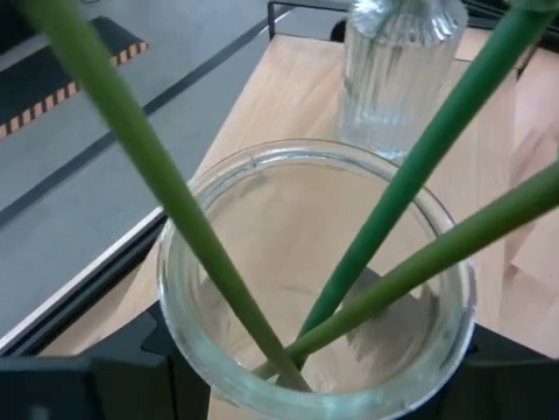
The camera sees the surface at (276, 109) at a depth of thirty-seven centimetres.
The segment joining the surface at (146, 273) and the surface at (276, 109) has a length of twenty centimetres.
The estimated depth of the surface at (530, 125) from the camera is fifty-two centimetres.
The straight-line distance between the surface at (409, 16) and the surface at (184, 156) is one hundred fifty-six centimetres.
Measured from the camera, the surface at (184, 156) is one hundred sixty-eight centimetres away.
The z-distance from the camera to the surface at (23, 226) is one hundred forty-nine centimetres.
From the look of it, the surface at (146, 273) is twenty-seven centimetres from the camera.
